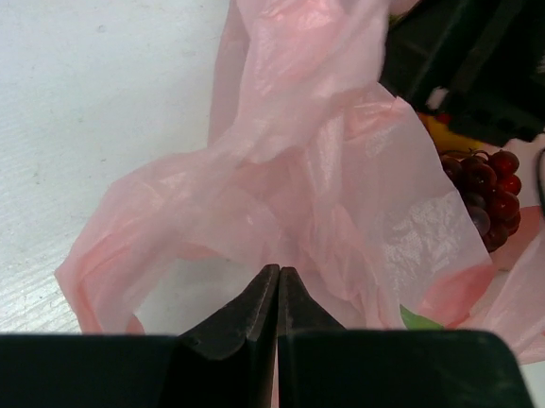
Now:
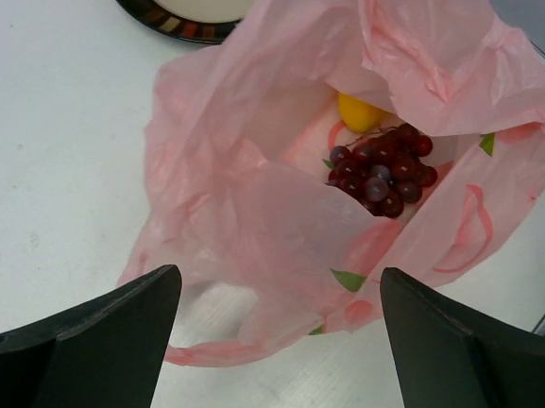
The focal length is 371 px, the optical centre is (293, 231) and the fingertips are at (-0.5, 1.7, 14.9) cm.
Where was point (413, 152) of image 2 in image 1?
[506, 188]
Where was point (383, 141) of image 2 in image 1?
[479, 165]
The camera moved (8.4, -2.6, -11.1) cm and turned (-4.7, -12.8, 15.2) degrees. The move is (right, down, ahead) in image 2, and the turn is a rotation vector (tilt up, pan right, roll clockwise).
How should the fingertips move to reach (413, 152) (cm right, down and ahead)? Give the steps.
Match in image 1: (506, 188)
Lens distortion: small
Without the rotation = (506, 188) rotated by (4.7, 12.8, -15.2) degrees = (612, 69)
Disparity in x = 612 − 413 = 199 px
Pixels from centre = 612 − 293 = 319 px
Depth = (focal length × move right − pixels from centre × move ahead) ÷ disparity = (371 × 8.4 − 319 × (-11.1)) ÷ 199 = (3116.4 − (-3540.9)) ÷ 199 = 6657.3 ÷ 199 = 33.5 cm
Right of the camera = (x − centre x) × depth ÷ focal length = (413 − 293) × 33.5 ÷ 371 = 10.8 cm
Down from the camera = (y − centre y) × depth ÷ focal length = (152 − 231) × 33.5 ÷ 371 = -7.1 cm
From the fingertips = (right, down, depth) − fingertips = (10.8, -7.1, 33.5) − (-0.5, 1.7, 14.9) = (11.3, -8.8, 18.6) cm
Between the fingers? no
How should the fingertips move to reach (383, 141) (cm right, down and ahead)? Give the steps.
Match in image 1: (479, 165)
Lens distortion: small
Without the rotation = (479, 165) rotated by (4.7, 12.8, -15.2) degrees = (569, 53)
Disparity in x = 569 − 383 = 186 px
Pixels from centre = 569 − 293 = 276 px
Depth = (focal length × move right − pixels from centre × move ahead) ÷ disparity = (371 × 8.4 − 276 × (-11.1)) ÷ 186 = (3116.4 − (-3063.6)) ÷ 186 = 6180 ÷ 186 = 33.2 cm
Right of the camera = (x − centre x) × depth ÷ focal length = (383 − 293) × 33.2 ÷ 371 = 8.1 cm
Down from the camera = (y − centre y) × depth ÷ focal length = (141 − 231) × 33.2 ÷ 371 = -8.1 cm
From the fingertips = (right, down, depth) − fingertips = (8.1, -8.1, 33.2) − (-0.5, 1.7, 14.9) = (8.6, -9.8, 18.3) cm
Between the fingers? no
